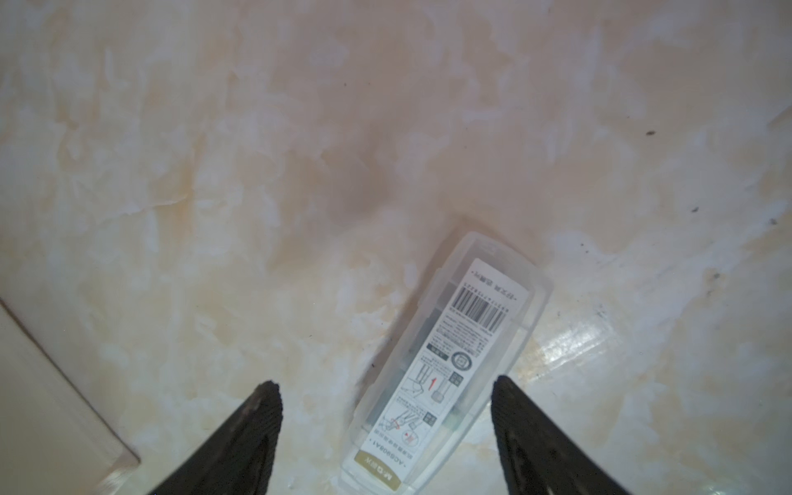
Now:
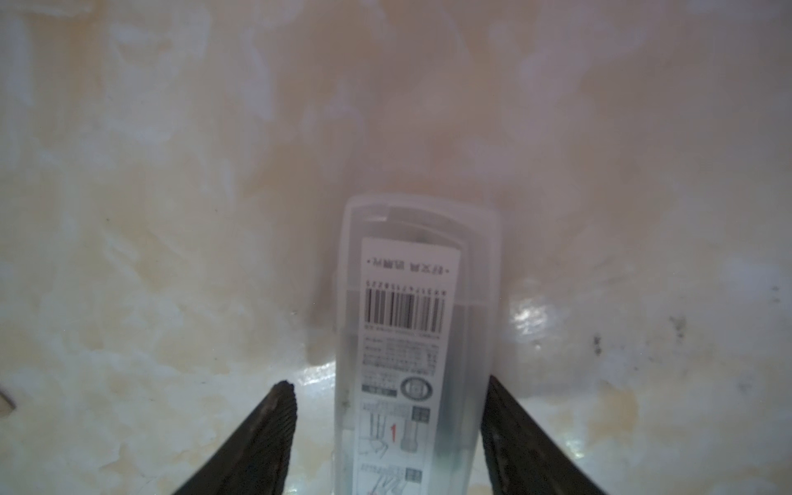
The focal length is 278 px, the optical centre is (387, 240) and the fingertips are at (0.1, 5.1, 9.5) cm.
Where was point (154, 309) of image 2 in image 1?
[226, 358]
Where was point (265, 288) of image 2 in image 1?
[291, 325]
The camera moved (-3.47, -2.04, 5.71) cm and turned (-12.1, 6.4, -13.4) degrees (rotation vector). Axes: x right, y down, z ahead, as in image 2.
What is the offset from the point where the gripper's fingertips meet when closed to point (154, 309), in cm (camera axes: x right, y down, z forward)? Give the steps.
In image 1: (226, 358)
Lens distortion: small, but non-square pixels can throw off triangulation
Depth by eye ≈ 11.1 cm
Right of the camera ≈ -9.3 cm
Down from the camera ≈ 2.6 cm
Offset = (right, down, depth) - fingertips = (-9.3, 2.6, 11.1) - (0.1, 5.1, 9.5) = (-9.4, -2.5, 1.6) cm
Would closing now pinch that exact spot? no
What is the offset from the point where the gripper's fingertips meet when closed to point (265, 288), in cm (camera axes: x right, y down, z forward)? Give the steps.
In image 1: (291, 325)
Lens distortion: small, but non-square pixels can throw off triangulation
Depth by eye ≈ 10.2 cm
Right of the camera ≈ -4.5 cm
Down from the camera ≈ 1.6 cm
Offset = (right, down, depth) - fingertips = (-4.5, 1.6, 10.2) - (0.1, 5.1, 9.5) = (-4.6, -3.5, 0.7) cm
Would closing now pinch that exact spot? no
